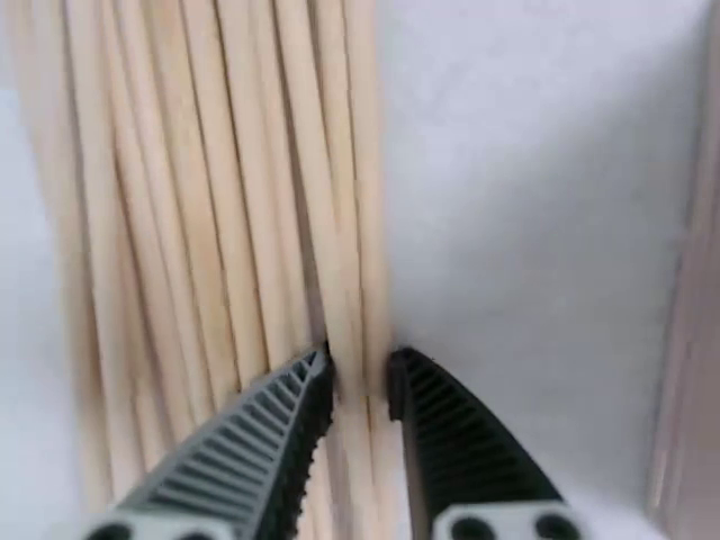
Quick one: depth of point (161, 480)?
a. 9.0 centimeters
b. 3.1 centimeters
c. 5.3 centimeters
a. 9.0 centimeters
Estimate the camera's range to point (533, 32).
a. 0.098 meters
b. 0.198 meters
a. 0.098 meters
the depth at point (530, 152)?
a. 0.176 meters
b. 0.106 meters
b. 0.106 meters
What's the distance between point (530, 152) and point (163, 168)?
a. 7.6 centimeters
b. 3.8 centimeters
a. 7.6 centimeters
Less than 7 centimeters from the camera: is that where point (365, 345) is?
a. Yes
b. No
b. No
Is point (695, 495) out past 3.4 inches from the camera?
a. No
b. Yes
b. Yes
